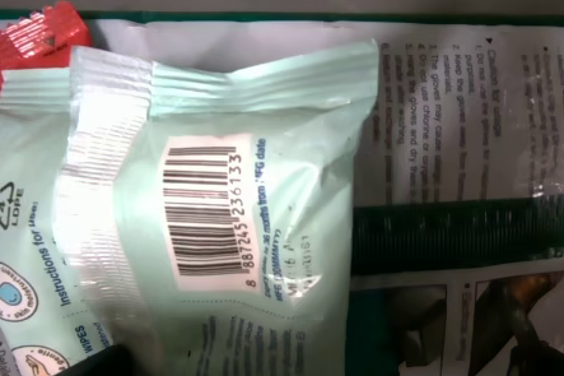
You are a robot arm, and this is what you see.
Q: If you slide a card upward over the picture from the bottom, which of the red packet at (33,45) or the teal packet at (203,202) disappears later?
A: the red packet
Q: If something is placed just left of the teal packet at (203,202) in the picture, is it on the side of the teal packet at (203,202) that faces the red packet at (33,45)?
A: yes
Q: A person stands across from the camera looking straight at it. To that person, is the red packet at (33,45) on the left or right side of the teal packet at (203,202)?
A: right
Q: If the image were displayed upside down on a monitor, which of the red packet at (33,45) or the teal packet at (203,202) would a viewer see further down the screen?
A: the red packet
